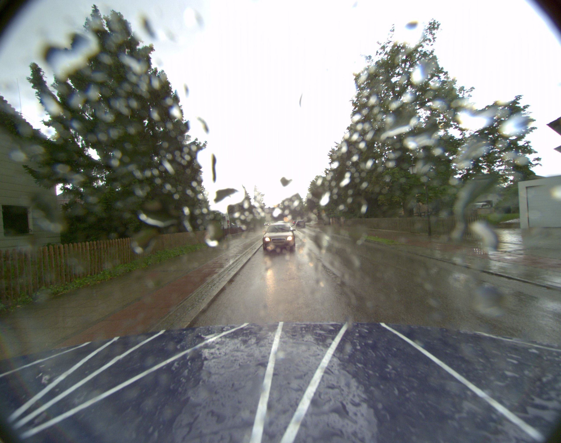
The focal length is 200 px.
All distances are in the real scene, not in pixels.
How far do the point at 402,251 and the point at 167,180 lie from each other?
11.0 meters

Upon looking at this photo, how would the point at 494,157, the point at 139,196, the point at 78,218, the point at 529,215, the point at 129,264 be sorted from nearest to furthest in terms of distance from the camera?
the point at 129,264
the point at 139,196
the point at 78,218
the point at 529,215
the point at 494,157

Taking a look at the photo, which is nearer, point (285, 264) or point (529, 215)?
point (285, 264)

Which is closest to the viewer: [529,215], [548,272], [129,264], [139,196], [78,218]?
[548,272]

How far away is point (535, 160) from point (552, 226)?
183 inches

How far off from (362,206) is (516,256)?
14.5 metres

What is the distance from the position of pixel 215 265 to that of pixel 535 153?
73.7 feet

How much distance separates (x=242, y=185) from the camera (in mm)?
40411

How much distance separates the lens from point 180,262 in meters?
9.11

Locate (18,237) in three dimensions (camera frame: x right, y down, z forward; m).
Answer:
(-10.23, 0.53, 7.67)

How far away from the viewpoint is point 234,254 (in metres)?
9.76

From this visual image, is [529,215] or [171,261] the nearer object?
[171,261]

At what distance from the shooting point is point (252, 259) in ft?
28.8

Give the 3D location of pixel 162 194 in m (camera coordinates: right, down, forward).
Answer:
(-6.35, -1.55, 10.53)

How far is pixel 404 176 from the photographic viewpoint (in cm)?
1563

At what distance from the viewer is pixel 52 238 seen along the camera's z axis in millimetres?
8722

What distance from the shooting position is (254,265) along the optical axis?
7.48 m

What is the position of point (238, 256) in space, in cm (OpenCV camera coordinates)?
(-206, 153, 930)

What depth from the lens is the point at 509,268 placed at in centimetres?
539

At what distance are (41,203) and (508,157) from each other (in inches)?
998

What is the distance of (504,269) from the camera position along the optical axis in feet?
17.8

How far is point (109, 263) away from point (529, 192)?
757 inches
